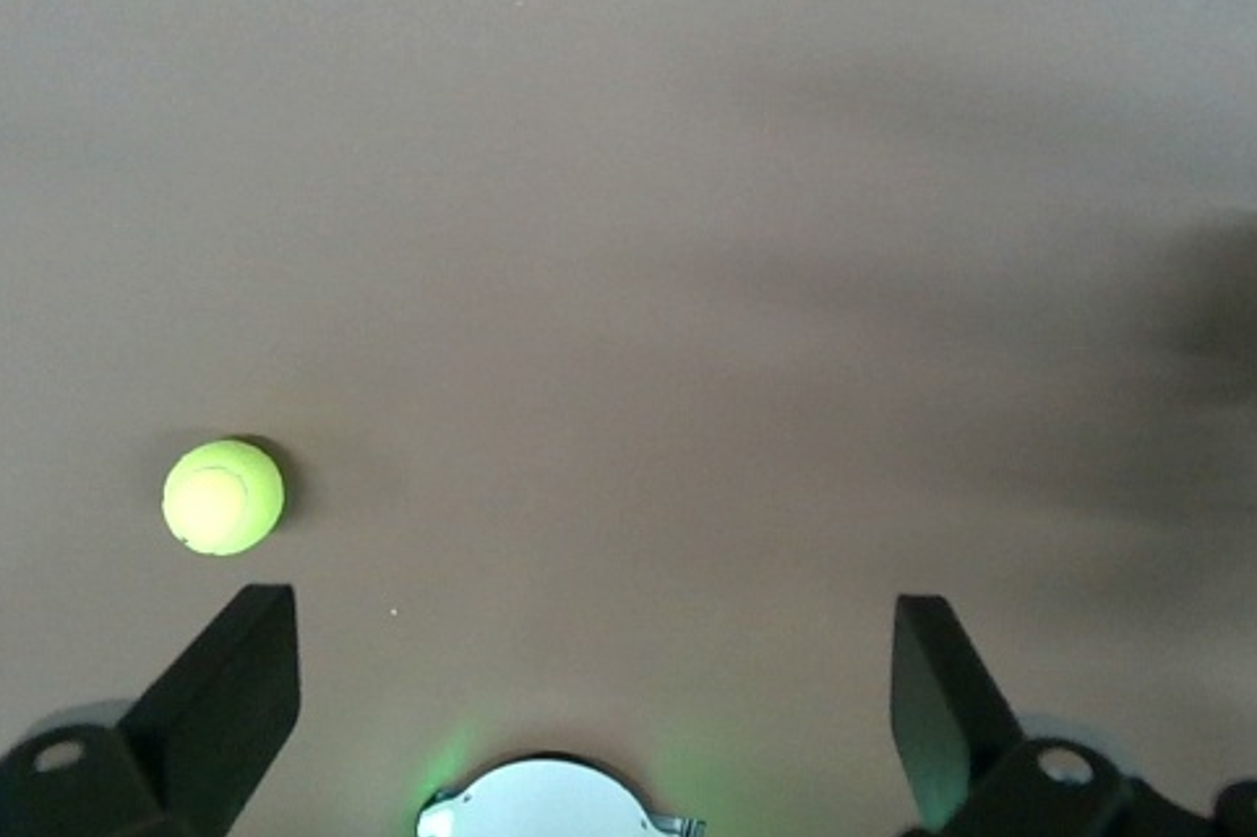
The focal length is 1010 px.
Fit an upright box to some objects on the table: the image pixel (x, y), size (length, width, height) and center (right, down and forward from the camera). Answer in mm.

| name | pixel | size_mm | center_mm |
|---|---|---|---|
| yellow tennis ball | [222, 496] | [59, 57, 58] | [-239, 42, 628] |

